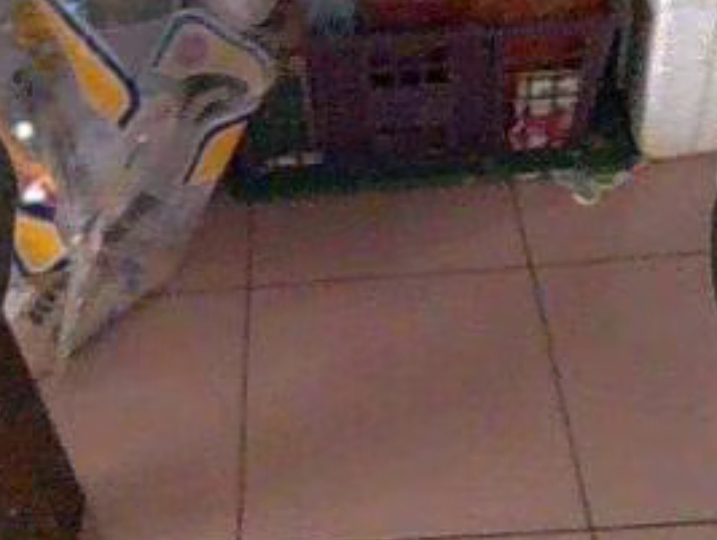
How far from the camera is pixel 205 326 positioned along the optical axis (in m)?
1.031

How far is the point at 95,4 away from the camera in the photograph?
2.979 ft

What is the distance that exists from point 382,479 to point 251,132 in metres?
0.378

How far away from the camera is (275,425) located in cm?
96.0

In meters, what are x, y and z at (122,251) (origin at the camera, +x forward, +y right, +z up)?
(0.980, -0.213, 0.017)

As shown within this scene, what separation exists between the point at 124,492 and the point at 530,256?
432mm

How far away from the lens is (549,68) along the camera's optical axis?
3.482 ft

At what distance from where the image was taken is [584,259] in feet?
3.471

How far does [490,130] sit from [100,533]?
1.760ft

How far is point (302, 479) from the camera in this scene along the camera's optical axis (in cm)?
92.8

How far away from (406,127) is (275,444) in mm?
353

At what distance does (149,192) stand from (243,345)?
182 mm

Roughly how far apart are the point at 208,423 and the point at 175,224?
0.580ft

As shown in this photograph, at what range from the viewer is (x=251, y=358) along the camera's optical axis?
1006 mm

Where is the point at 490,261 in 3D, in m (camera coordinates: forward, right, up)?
(1.062, 0.125, 0.010)

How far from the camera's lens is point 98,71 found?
2.823 feet

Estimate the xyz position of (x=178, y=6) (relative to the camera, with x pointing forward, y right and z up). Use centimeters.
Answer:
(96.6, -16.4, 23.9)

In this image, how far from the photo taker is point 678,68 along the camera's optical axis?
3.427 feet
